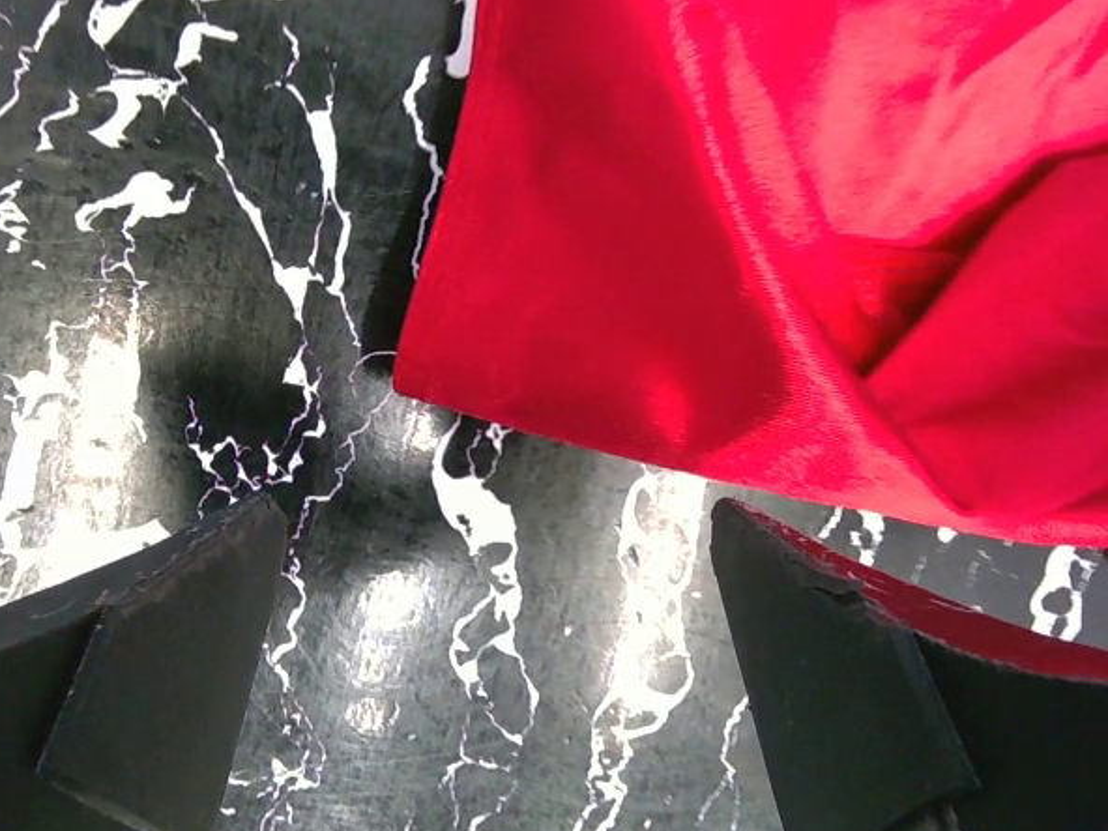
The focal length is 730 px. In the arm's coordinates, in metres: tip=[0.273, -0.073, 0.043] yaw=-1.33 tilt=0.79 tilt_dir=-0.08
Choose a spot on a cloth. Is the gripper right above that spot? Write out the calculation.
Cloth: pixel (897, 139)
Spot straight below the gripper: (460, 484)
Gap right in the picture: about 0.125 m
Gap up in the picture: about 0.094 m
Picture right, in the arm's axes = (cos(yaw), sin(yaw)) = (cos(-1.33), sin(-1.33)) = (0.238, -0.971)
Picture up, in the arm's axes = (-sin(yaw), cos(yaw)) = (0.971, 0.238)
Move = gap right * picture right + gap up * picture up = 0.125 * (0.238, -0.971) + 0.094 * (0.971, 0.238) = (0.121, -0.099) m
Target = tip + move = (0.273, -0.073) + (0.121, -0.099) = (0.394, -0.172) m
Distance to move = sqrt(0.121^2 + (-0.099)^2) = 0.156 m
Lined up (within 0.02 m)? 0.156 >= 0.02, so no
